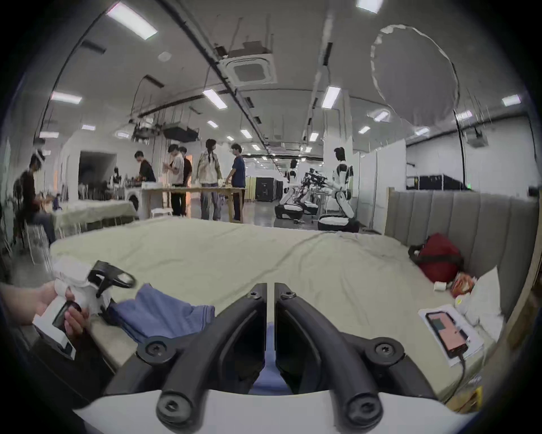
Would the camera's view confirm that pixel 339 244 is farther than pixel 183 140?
No

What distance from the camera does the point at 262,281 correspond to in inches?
17.88

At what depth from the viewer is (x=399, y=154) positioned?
79.27 inches

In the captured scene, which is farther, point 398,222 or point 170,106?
point 170,106

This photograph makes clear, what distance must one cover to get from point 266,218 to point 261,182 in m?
4.233

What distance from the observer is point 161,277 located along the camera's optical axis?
394 mm

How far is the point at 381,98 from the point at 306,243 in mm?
7674

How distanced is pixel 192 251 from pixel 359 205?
13.406 ft

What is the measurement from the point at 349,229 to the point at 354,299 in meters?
2.268

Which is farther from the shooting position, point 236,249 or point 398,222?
point 398,222

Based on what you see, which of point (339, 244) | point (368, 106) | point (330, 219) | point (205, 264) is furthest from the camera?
point (368, 106)

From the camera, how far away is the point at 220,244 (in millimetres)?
747

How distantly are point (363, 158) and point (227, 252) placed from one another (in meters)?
4.116

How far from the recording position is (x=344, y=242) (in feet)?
2.866

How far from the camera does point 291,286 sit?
43.4 centimetres

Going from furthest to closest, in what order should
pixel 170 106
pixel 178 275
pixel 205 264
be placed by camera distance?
pixel 170 106 > pixel 205 264 > pixel 178 275

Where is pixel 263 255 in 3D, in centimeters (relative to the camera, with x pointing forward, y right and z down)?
(65.0, -3.2, 15.9)

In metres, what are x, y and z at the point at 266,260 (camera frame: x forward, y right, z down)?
(0.607, -0.016, 0.168)

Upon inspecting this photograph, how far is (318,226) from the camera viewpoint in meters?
2.685

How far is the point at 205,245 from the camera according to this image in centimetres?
71.8

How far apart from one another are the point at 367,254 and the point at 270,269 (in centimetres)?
49.7

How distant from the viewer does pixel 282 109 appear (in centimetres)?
678.8

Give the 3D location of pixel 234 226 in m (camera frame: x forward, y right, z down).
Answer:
(1.152, -0.267, 0.068)
